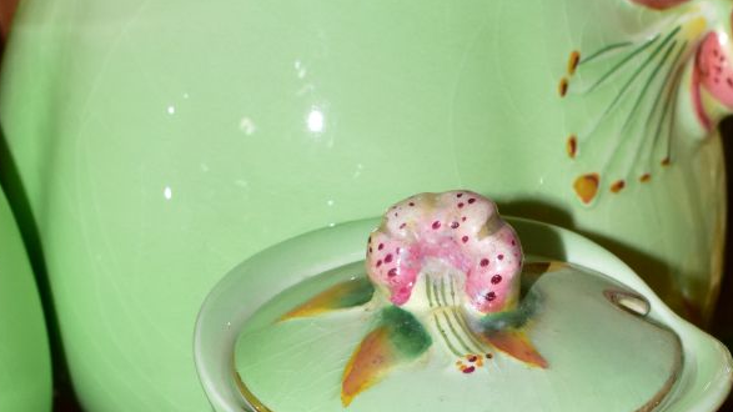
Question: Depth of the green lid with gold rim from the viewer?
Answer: 484 millimetres.

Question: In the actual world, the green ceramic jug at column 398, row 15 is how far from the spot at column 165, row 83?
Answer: 40 millimetres.

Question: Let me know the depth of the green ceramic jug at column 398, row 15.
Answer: 529 millimetres.

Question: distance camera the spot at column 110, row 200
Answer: 541 millimetres.

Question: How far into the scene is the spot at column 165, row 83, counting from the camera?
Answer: 534 millimetres.

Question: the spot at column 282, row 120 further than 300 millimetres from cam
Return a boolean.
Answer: True

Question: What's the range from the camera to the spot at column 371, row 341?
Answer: 487 millimetres.

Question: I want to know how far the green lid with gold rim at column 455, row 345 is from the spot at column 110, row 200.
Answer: 88 millimetres.

